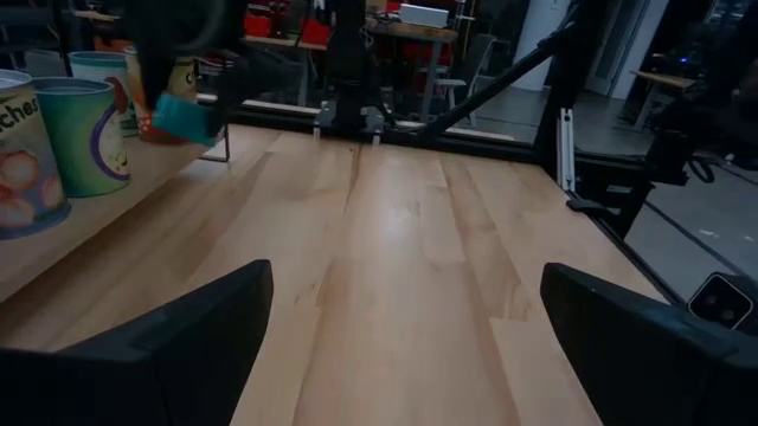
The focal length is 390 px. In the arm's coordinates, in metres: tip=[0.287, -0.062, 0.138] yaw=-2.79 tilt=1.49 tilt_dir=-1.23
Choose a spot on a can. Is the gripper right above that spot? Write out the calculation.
Can: at (36, 207)
Spot straight below the gripper: below the image
Error right in the image ≈ -0.241 m
Error up in the image ≈ 0.150 m
Image right, in the arm's axes = (cos(yaw), sin(yaw)) = (cos(-2.79), sin(-2.79)) = (-0.939, -0.344)
Image up, in the arm's axes = (-sin(yaw), cos(yaw)) = (0.344, -0.939)
Move = error right × image right + error up × image up = -0.241 × (-0.939, -0.344) + 0.150 × (0.344, -0.939) = (0.278, -0.058) m
Goal = tip + move = (0.287, -0.062) + (0.278, -0.058) = (0.565, -0.120) m
Distance to move = √(0.278² + (-0.058)²) = 0.284 m
Lined up (within 0.02 m)? 0.284 ≥ 0.02, so no
